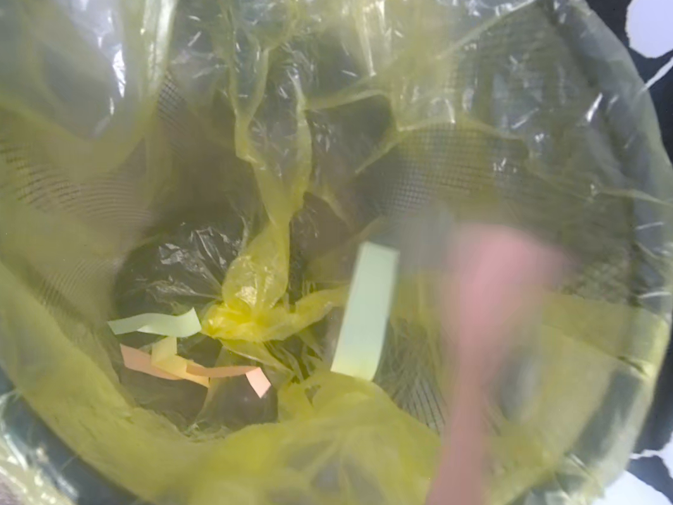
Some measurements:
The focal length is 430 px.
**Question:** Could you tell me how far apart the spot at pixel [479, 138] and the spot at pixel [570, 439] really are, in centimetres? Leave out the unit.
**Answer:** 12.0

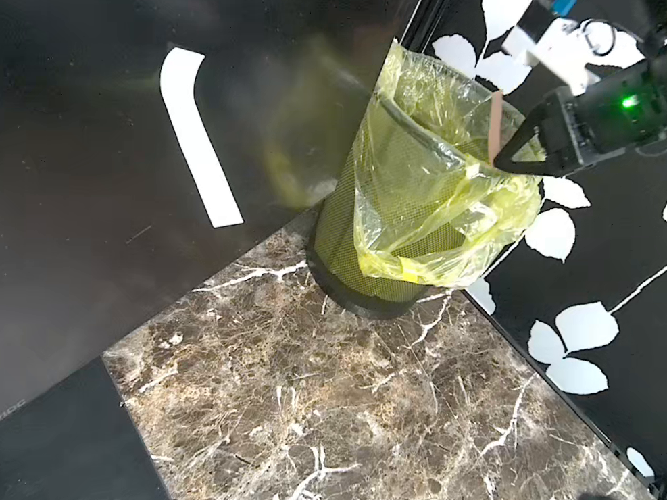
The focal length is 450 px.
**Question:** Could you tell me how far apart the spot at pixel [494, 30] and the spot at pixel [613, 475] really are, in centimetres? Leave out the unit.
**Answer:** 62.7

